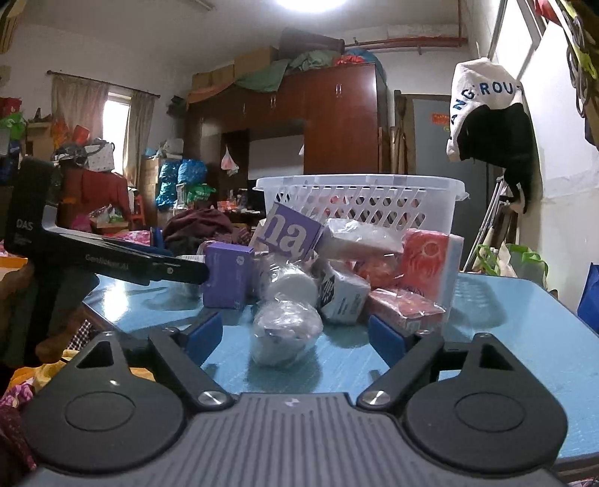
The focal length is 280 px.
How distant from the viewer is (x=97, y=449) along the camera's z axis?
0.032 metres

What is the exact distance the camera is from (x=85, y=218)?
2.274 m

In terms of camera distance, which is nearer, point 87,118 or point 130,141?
point 87,118

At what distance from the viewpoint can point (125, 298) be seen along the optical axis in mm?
235

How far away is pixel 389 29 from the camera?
95.75 inches

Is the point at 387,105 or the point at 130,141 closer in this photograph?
the point at 387,105

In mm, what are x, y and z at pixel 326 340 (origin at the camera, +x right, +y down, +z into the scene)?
(20, 61, 182)

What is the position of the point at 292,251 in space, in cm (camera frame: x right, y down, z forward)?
(-0.4, 0.1, 23.5)

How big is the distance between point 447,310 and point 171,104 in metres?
4.549

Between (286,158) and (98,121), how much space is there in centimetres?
260.5

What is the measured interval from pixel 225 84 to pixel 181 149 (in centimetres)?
113.3

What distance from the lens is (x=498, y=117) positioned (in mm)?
1020

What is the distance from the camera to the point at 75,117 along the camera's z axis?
7.765ft

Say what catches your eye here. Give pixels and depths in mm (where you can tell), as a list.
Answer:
- white plastic basket (359,202): 309 mm
- round white tub (286,331): 127 mm
- curtained window (115,112)

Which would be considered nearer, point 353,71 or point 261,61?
point 353,71

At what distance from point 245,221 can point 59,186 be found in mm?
2231

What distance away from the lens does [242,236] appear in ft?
5.736

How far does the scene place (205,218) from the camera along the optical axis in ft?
5.016
